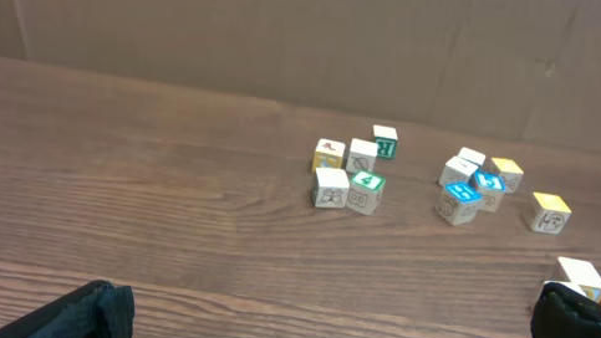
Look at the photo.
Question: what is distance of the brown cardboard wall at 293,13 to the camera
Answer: 57.1 cm

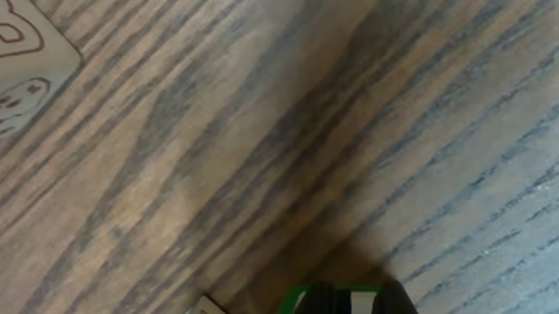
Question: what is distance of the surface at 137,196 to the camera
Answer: 13.3 cm

